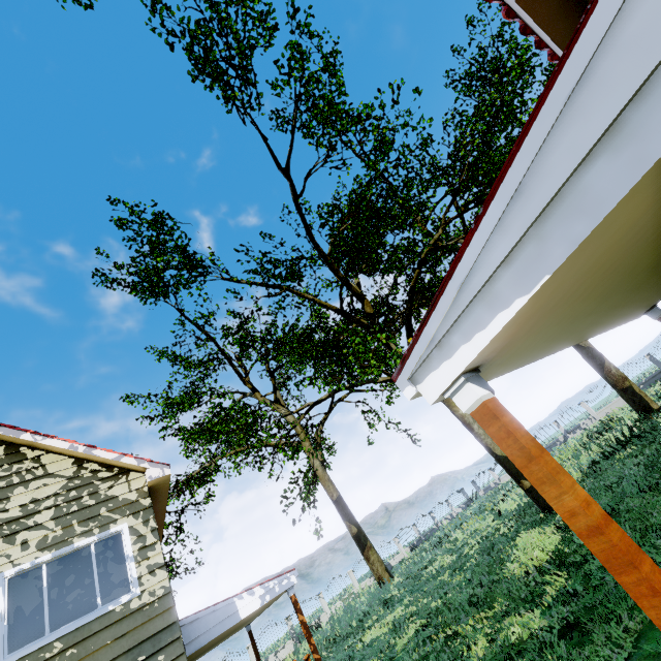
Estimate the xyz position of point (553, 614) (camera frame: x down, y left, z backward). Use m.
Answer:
(5.08, -3.99, -5.92)

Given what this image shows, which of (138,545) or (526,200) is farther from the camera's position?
(138,545)

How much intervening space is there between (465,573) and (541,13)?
15828mm

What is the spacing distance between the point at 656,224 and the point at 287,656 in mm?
32602

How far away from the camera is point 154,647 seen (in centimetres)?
595

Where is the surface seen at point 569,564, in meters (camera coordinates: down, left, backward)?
(5.25, -5.36, -7.41)

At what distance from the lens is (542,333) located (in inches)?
92.4

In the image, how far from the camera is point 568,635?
5113 mm

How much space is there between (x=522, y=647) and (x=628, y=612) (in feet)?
6.58

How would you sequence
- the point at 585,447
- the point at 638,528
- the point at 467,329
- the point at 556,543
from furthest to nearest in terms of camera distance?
the point at 585,447 → the point at 556,543 → the point at 638,528 → the point at 467,329

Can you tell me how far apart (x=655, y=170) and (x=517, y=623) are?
855cm

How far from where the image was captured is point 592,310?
2.74 metres

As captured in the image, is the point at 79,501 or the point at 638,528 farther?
the point at 79,501

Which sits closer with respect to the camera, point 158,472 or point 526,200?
point 526,200

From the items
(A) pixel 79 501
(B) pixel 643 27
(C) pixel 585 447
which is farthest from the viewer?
(C) pixel 585 447

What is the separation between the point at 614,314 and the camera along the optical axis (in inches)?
143

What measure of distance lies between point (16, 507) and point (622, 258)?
400 inches

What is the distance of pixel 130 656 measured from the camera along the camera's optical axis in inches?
227

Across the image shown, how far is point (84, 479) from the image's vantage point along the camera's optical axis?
7383mm

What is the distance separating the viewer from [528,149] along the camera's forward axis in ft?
4.94

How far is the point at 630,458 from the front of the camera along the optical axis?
11992mm

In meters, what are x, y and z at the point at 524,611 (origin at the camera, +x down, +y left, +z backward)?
(5.78, -3.98, -6.79)

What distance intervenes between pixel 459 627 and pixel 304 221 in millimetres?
15981
